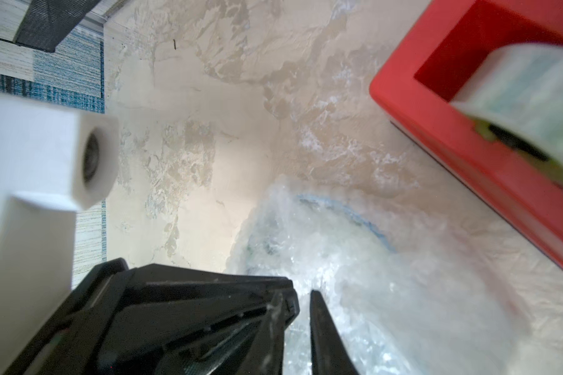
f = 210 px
<question>How far are you from the tape roll at pixel (530, 95)? Measure from the fingertips. Report lengths in cm. Leave out the unit.</question>
<answer>10.6</answer>
